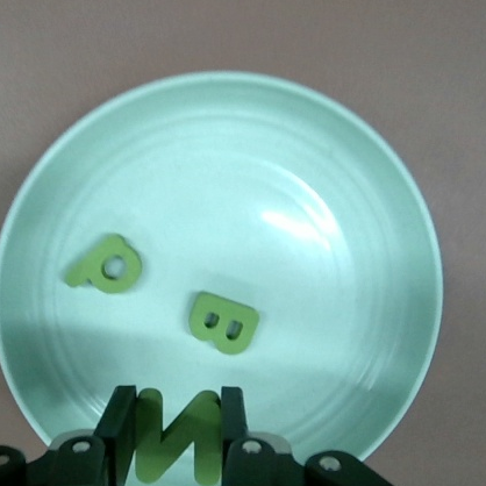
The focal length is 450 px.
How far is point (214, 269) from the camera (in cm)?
21.4
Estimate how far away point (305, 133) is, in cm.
20.0
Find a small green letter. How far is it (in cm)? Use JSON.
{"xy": [92, 269], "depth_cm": 20.3}
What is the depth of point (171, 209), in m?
0.209
